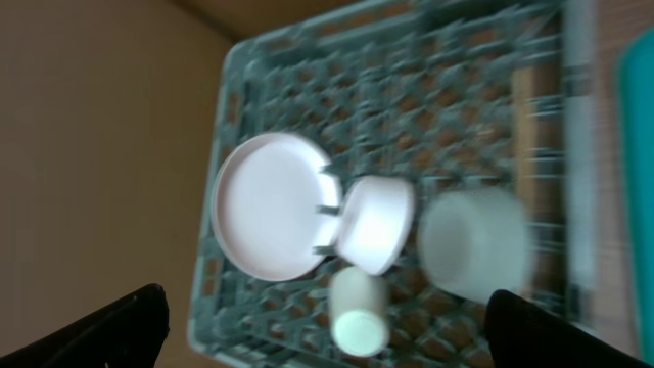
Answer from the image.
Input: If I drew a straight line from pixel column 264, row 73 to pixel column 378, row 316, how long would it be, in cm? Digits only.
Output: 44.0
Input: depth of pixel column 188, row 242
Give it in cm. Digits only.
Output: 60.4
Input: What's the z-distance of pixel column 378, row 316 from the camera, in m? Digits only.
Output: 0.338
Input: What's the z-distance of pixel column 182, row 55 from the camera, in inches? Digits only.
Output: 24.3
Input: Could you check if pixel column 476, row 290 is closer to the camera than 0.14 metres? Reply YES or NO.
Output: NO.
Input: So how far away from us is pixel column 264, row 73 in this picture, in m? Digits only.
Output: 0.580
